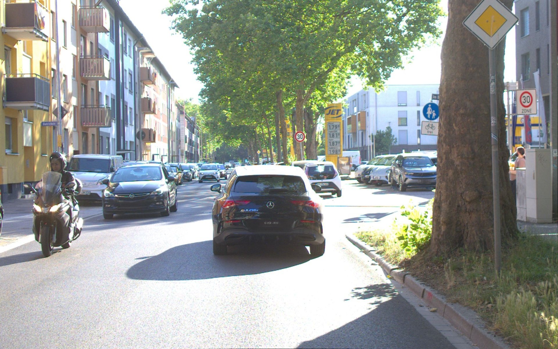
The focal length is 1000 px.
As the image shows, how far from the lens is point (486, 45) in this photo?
12.1m

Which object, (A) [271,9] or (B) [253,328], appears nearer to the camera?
(B) [253,328]

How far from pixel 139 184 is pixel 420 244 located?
49.8 ft

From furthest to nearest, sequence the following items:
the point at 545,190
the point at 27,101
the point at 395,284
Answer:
1. the point at 27,101
2. the point at 545,190
3. the point at 395,284

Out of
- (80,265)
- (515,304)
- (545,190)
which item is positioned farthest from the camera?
(545,190)

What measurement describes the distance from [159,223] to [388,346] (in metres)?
16.2

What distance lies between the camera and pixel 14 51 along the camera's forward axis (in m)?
40.1

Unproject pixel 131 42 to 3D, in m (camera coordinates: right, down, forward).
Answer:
(-10.97, -9.60, 74.82)

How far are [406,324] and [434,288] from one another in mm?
1741

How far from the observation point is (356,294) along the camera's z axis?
11410 millimetres

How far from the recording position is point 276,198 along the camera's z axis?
48.4 ft

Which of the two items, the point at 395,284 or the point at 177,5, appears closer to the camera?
the point at 395,284

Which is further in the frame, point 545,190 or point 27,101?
point 27,101

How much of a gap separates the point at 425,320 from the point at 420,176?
3401 cm

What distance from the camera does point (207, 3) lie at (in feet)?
174

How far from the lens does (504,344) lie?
7780 mm

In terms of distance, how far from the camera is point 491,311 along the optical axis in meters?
9.23

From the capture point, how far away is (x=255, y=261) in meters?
15.1

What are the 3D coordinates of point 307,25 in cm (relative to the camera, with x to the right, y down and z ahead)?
(157, -741, 5090)

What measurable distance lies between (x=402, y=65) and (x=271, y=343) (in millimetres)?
42391

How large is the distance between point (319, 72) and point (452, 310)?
130ft

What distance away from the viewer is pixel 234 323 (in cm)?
944

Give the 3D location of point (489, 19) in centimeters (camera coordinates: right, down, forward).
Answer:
(215, -153, 1012)
